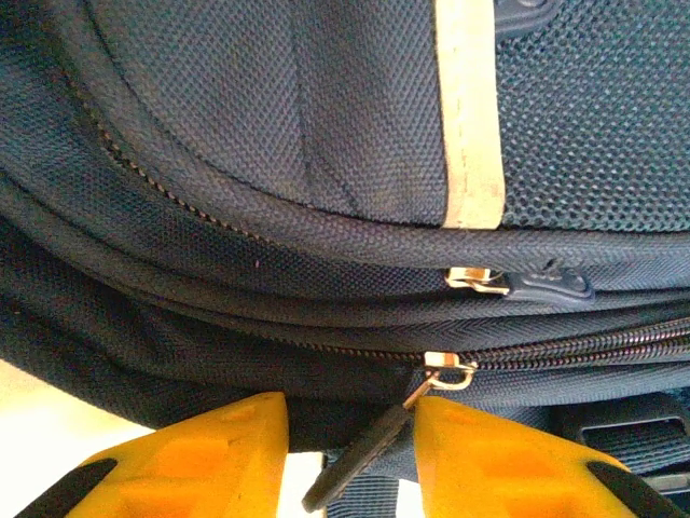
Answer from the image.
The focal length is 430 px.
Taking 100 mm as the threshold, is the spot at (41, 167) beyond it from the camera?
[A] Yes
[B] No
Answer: B
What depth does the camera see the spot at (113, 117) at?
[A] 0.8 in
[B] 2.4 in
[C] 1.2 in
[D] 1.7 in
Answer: B
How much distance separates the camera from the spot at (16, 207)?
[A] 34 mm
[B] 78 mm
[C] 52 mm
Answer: B
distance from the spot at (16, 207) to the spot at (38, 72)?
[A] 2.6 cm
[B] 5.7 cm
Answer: A
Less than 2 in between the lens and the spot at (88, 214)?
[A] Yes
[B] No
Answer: B
